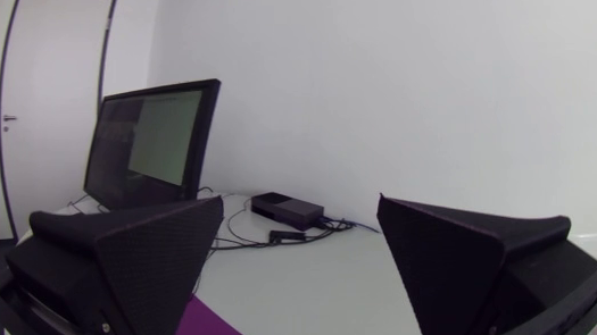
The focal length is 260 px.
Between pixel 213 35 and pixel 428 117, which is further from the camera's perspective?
pixel 213 35

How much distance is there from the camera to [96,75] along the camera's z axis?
144.2cm

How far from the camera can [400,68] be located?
68.7 centimetres

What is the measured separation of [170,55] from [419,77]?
170.9cm

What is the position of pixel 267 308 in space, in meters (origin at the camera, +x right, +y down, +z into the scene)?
(-0.057, 0.269, 0.435)

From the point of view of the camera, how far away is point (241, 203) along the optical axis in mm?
995

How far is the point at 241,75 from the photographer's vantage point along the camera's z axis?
1111 mm

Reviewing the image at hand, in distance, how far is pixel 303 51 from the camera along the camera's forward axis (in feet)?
2.920

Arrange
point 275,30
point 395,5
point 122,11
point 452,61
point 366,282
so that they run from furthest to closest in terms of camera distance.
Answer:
1. point 122,11
2. point 275,30
3. point 395,5
4. point 452,61
5. point 366,282

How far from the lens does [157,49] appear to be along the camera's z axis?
5.787ft

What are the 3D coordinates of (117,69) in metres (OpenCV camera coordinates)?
(-1.455, -0.731, 1.580)

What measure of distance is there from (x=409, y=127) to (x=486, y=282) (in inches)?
28.58

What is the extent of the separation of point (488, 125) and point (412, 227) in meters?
0.681

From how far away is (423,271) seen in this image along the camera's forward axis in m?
0.072

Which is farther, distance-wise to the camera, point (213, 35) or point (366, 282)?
point (213, 35)

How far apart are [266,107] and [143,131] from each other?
0.546m

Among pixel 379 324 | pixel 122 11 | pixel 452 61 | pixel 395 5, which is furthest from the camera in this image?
pixel 122 11

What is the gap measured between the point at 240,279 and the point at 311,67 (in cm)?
72.8

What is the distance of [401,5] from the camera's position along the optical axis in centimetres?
64.0

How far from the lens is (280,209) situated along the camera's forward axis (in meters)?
0.838

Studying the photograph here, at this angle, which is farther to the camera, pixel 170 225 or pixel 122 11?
pixel 122 11

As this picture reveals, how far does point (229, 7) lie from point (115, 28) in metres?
1.183

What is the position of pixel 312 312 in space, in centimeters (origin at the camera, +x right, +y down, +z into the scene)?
(2.5, 27.4, 42.8)
